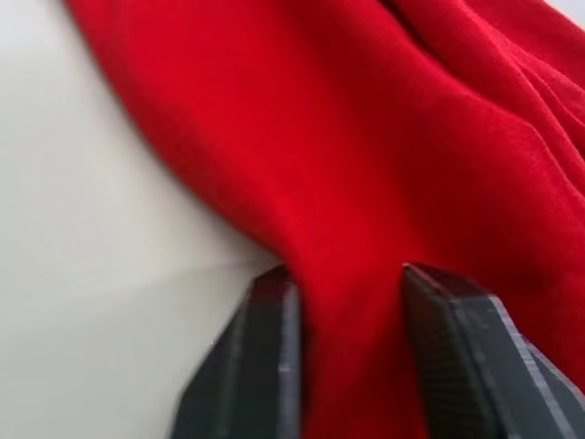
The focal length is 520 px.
* **greater camera distance (the surface at (573,91), the surface at (163,312)):** The surface at (573,91)
* **the surface at (264,142) z-depth:** 10.7 cm
* **camera-to-surface at (484,32) distance:** 12.6 cm
* **depth to the surface at (579,321):** 8.9 cm
* **the surface at (572,143) camera range:** 12.8 cm
